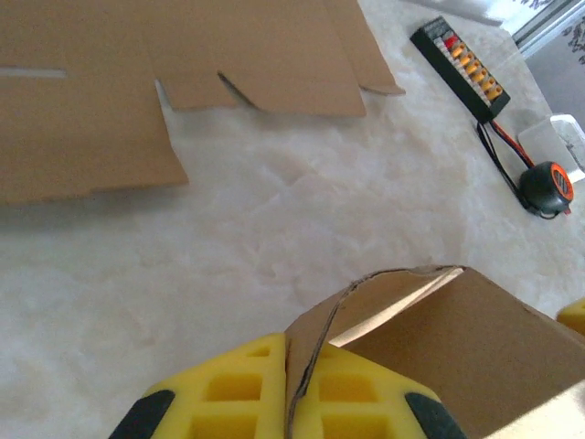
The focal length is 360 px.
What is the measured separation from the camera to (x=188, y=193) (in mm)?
242

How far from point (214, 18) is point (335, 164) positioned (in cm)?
16.3

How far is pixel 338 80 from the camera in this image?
351 millimetres

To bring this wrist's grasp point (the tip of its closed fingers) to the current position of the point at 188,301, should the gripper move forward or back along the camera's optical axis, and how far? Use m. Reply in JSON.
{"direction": "forward", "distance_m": 0.123}

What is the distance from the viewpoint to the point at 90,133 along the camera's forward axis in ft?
0.745

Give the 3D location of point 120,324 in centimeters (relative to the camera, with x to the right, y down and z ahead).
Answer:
(-9.2, 5.6, 19.7)

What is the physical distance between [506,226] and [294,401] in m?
0.405

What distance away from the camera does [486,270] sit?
0.346 meters

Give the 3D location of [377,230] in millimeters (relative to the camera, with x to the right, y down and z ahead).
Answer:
(77, 6, 304)

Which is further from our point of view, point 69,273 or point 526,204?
point 526,204

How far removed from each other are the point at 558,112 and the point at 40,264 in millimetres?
763

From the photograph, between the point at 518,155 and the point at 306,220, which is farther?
the point at 518,155

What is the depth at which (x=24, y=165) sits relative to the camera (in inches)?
7.96

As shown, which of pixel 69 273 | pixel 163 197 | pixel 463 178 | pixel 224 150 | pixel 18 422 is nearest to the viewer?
pixel 18 422

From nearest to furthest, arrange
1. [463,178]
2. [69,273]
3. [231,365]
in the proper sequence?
[231,365] < [69,273] < [463,178]

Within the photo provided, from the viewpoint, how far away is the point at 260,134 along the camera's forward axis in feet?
0.942

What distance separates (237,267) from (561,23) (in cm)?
70.1

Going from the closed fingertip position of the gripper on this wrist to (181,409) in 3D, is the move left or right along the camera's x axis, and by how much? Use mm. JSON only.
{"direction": "left", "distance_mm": 18}

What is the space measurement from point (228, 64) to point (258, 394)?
0.918 ft

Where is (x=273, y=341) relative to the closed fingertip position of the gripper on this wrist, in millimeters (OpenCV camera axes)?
(-4, -6, -8)

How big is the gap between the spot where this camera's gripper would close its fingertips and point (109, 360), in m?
0.139

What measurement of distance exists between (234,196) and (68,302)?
0.395 feet

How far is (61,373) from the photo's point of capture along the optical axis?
178mm

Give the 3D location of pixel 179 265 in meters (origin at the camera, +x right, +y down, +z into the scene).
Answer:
(-0.066, 0.027, 0.222)

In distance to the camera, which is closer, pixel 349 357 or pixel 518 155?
pixel 349 357

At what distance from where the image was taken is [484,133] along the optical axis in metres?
0.433

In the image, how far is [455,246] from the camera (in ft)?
1.112
